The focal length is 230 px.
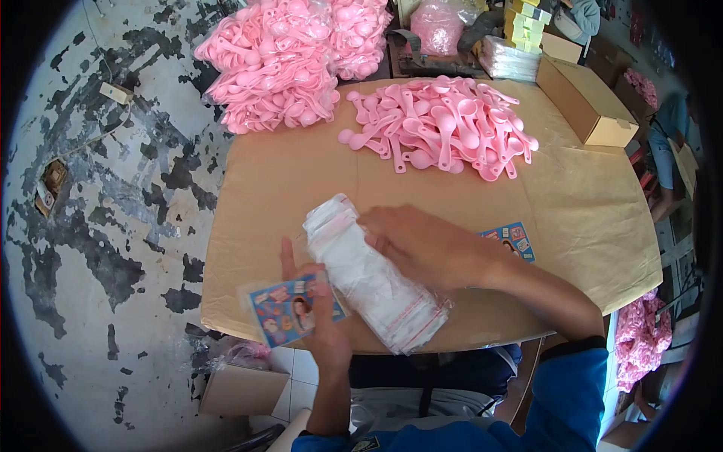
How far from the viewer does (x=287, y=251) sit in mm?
268

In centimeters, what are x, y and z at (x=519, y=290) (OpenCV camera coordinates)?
(15.6, 6.5, 17.5)

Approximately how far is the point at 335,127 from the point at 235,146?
0.283 metres

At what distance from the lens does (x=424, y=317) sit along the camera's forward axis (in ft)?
0.870

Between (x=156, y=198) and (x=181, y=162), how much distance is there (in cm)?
20.4

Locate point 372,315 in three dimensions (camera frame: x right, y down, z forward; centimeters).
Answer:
(2.0, 12.2, 28.4)

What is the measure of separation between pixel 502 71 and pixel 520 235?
503 mm

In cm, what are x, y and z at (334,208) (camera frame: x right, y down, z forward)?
(-3.8, -2.3, 38.1)

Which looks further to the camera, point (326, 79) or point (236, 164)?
point (236, 164)

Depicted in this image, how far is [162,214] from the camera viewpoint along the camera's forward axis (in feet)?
2.209

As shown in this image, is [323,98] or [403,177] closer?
[403,177]

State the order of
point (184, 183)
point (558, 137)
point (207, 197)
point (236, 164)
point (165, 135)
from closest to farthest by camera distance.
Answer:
point (558, 137) → point (236, 164) → point (165, 135) → point (184, 183) → point (207, 197)

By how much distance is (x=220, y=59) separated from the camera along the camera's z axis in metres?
0.350

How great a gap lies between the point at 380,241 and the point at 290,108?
37.6 cm

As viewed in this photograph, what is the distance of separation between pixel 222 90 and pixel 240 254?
38.2 cm

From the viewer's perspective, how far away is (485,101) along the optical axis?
1.232 feet

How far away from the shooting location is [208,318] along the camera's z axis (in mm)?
361

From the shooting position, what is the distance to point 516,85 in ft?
1.382

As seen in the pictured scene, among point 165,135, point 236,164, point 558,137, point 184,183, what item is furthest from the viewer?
point 184,183

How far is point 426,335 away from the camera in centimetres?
25.7

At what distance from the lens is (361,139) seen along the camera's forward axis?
0.421 meters

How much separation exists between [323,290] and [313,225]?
181 millimetres
